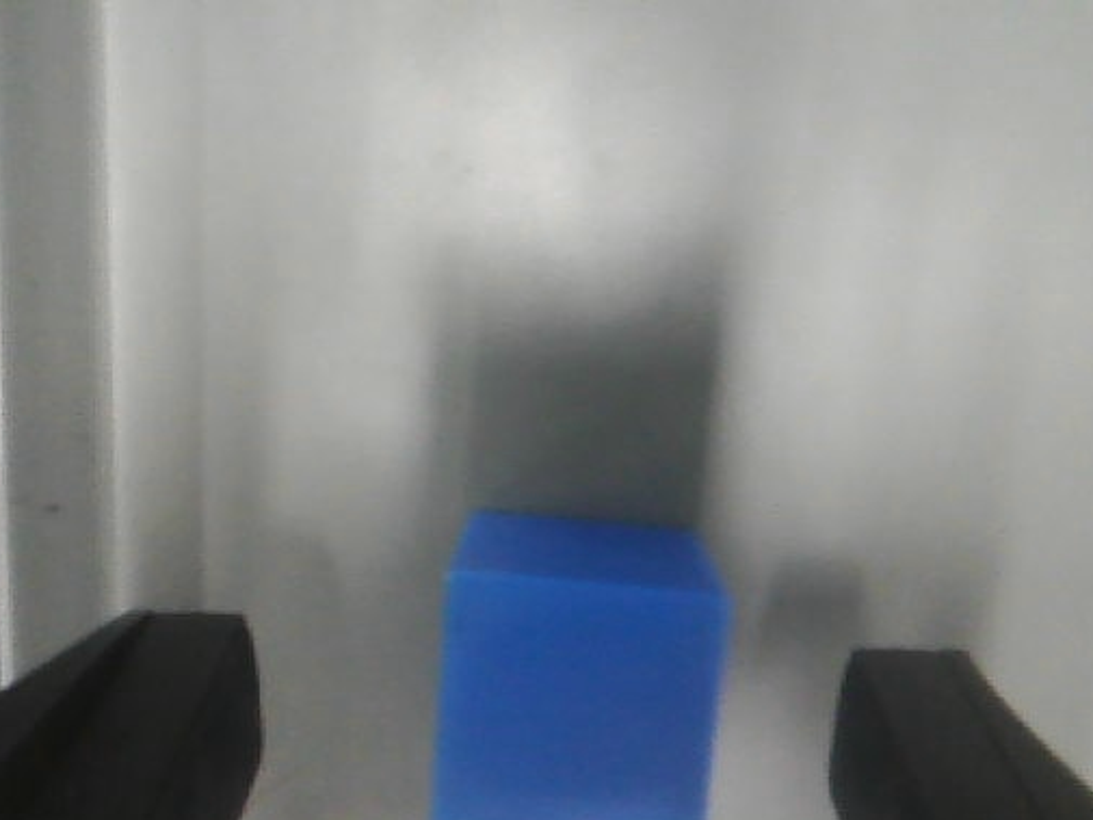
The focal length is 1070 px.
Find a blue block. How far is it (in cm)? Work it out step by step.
Location: (585, 628)
Edges: (445, 671), (716, 694)
Size in pixels = sqrt((716 - 445)^2 + (694 - 671)^2) = 272 px
Physical size: about 3.4 cm
Depth = focal length * physical size / size in pixels = 1070 * 3.4 / 272 = 13.4 cm
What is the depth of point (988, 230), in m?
0.155
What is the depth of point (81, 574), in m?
0.164
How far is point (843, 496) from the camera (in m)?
0.163
